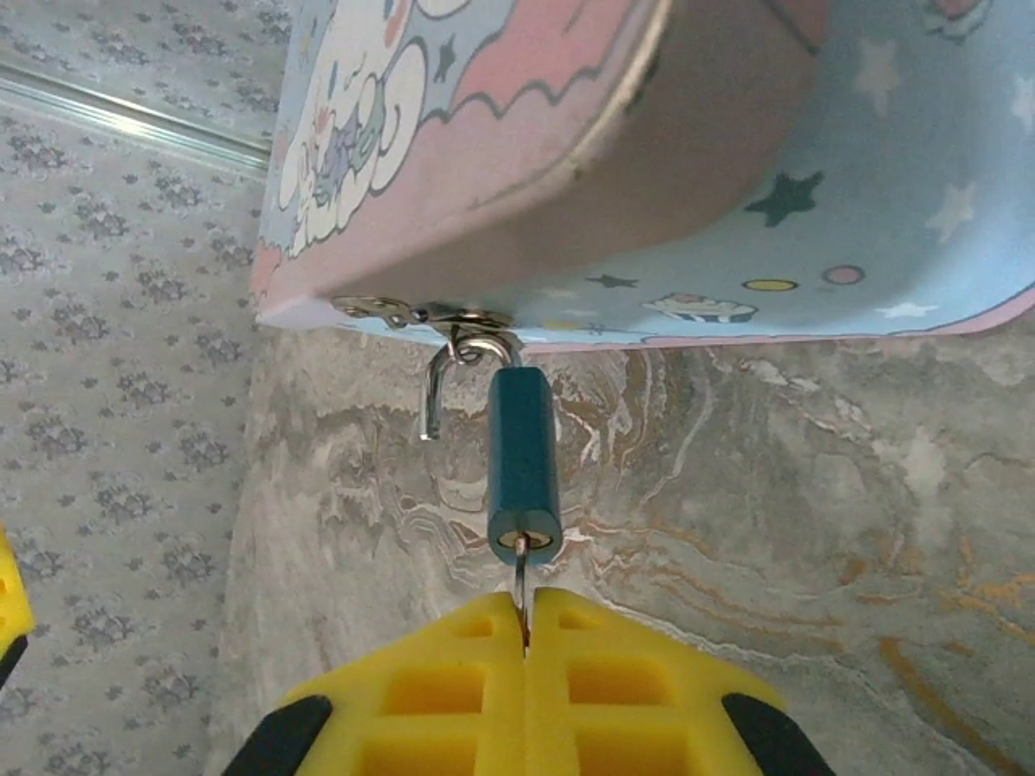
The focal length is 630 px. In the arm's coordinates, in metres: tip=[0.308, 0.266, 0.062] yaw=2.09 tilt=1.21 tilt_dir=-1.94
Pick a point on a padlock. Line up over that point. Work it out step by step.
Padlock: at (521, 469)
Spot straight below the gripper: (739, 624)
Offset right in the picture ≈ 0.009 m (measured parallel to the ground, though from here the point appears left of the landing spot)
Offset up in the picture ≈ 0.021 m
Picture right, in the arm's axes = (cos(yaw), sin(yaw)) = (cos(2.09), sin(2.09)) = (-0.496, 0.868)
Picture up, in the arm's axes = (-sin(yaw), cos(yaw)) = (-0.868, -0.496)
Move = offset right * picture right + offset up * picture up = 0.009 * (-0.496, 0.868) + 0.021 * (-0.868, -0.496) = (-0.023, -0.003) m
New position = tip + move = (0.308, 0.266) + (-0.023, -0.003) = (0.285, 0.263) m
Distance to move = sqrt((-0.023)^2 + (-0.003)^2) = 0.023 m
Lined up before the move (within 0.02 m)? 0.023 >= 0.02, so no
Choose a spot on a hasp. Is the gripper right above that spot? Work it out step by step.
Hasp: at (406, 312)
Spot straight below the gripper: (739, 624)
Offset right in the picture ≈ -0.008 m
Offset up in the picture ≈ 0.052 m
Picture right, in the arm's axes = (cos(yaw), sin(yaw)) = (cos(2.09), sin(2.09)) = (-0.496, 0.868)
Picture up, in the arm's axes = (-sin(yaw), cos(yaw)) = (-0.868, -0.496)
Move = offset right * picture right + offset up * picture up = -0.008 * (-0.496, 0.868) + 0.052 * (-0.868, -0.496) = (-0.041, -0.033) m
New position = tip + move = (0.308, 0.266) + (-0.041, -0.033) = (0.267, 0.233) m
Distance to move = sqrt((-0.041)^2 + (-0.033)^2) = 0.053 m
Lined up (within 0.02 m)? 0.053 >= 0.02, so no
